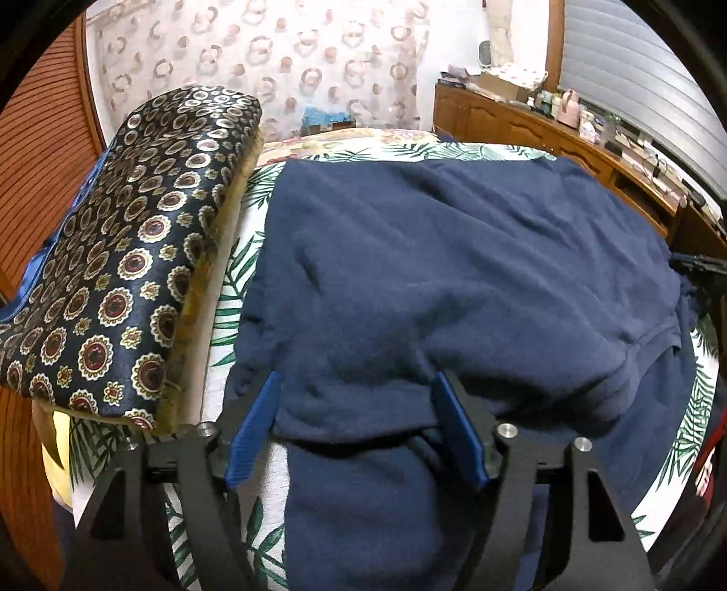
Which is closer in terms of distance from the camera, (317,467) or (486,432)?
(486,432)

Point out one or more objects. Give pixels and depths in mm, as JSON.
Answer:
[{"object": "palm-leaf print sheet", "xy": [236, 282], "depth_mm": 168}]

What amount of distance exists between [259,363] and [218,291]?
61 mm

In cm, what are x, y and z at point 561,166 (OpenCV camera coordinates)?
(28.4, -19.4, 27.6)

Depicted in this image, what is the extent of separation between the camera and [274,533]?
0.083 meters

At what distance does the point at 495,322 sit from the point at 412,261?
54mm

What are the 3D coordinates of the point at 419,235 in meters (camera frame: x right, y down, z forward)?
(0.038, -0.043, 0.164)

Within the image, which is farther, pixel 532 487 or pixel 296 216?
pixel 296 216

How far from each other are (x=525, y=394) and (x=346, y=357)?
0.077 metres

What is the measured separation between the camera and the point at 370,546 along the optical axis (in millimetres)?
73

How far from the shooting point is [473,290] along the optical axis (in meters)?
0.117

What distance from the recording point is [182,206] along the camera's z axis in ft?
0.345

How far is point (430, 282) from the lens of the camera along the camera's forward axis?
12.0 cm

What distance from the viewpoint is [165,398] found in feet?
0.257

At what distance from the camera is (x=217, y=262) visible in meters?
0.144

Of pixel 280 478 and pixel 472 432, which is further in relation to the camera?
pixel 280 478

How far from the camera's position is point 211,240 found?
125 mm

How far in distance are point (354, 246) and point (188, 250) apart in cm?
8.2
